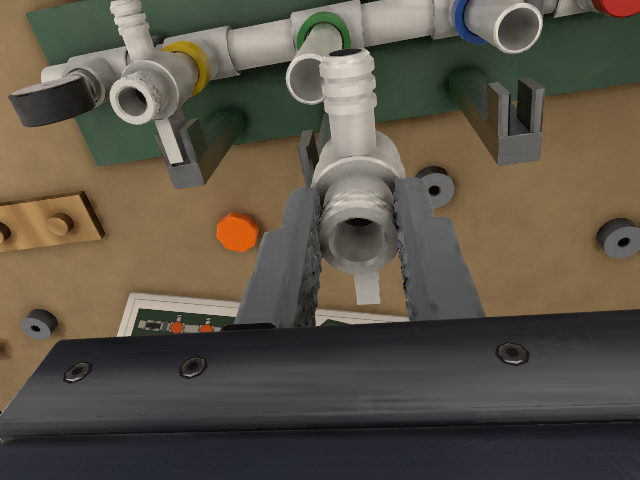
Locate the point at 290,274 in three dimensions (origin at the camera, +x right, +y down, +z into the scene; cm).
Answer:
(-0.8, 0.9, 11.6)

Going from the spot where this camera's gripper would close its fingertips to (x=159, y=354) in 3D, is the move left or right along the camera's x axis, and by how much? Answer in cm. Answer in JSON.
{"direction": "left", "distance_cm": 4.2}

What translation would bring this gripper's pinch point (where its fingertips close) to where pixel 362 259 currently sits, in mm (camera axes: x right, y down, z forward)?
(1, 18, -10)

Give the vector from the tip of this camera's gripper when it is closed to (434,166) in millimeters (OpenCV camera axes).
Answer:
(106, -65, 308)

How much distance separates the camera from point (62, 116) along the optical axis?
0.315m

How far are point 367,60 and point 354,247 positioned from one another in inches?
2.45

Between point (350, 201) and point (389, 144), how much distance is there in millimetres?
53

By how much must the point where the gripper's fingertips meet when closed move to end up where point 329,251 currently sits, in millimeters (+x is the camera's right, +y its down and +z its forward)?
(-11, 16, -14)

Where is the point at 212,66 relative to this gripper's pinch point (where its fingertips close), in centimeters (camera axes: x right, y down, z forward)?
(-9.9, -12.6, 19.6)

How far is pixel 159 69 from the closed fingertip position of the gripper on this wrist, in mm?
188

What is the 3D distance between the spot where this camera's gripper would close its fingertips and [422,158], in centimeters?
32.8

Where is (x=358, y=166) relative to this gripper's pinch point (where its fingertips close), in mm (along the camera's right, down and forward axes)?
(0, -14, -3)

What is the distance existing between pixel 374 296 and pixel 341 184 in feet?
0.193

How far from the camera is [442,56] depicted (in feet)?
1.308

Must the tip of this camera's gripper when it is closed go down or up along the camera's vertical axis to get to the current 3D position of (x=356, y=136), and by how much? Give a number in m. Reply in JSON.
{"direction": "up", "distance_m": 0.024}

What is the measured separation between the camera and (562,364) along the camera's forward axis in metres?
0.065

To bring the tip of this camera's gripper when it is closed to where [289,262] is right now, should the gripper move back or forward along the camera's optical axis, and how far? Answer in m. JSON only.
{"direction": "back", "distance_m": 0.043}

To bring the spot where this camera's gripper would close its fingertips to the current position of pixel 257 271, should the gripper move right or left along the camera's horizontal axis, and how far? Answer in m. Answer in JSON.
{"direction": "left", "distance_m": 0.030}

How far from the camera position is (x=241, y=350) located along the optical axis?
3.00 inches

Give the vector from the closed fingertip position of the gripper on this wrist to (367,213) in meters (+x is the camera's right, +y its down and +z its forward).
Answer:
(0.001, 0.004, -0.022)
